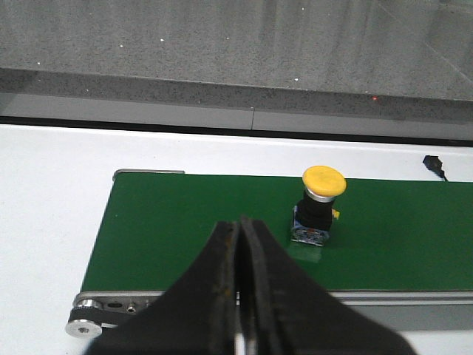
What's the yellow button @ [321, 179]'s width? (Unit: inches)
1.4
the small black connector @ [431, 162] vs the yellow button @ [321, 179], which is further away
small black connector
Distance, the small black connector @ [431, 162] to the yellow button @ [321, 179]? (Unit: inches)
14.0
